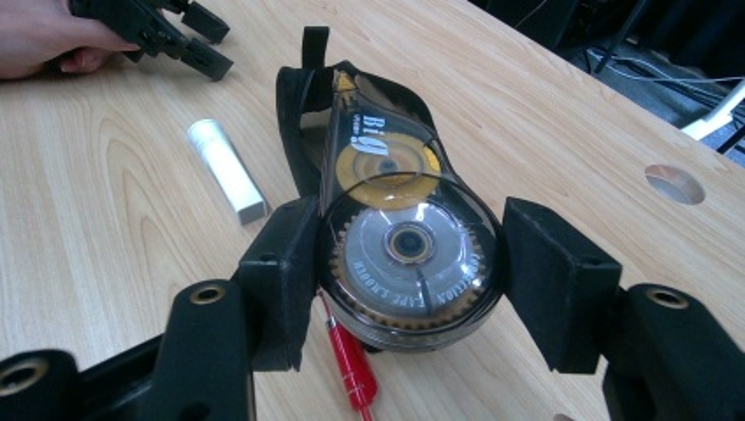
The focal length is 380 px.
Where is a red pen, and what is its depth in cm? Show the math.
Pixel: (361, 383)
Endpoints: (335, 359), (362, 350)
Span in the image = √((362 - 335)² + (359 - 350)²) = 28 px
Real span ≈ 1.5 cm
Depth = focal length · real span / span in the image = 380 · 1.5 / 28 = 20.4 cm
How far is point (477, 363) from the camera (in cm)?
21.8
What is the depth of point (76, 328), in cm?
20.6
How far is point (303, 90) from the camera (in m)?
0.24
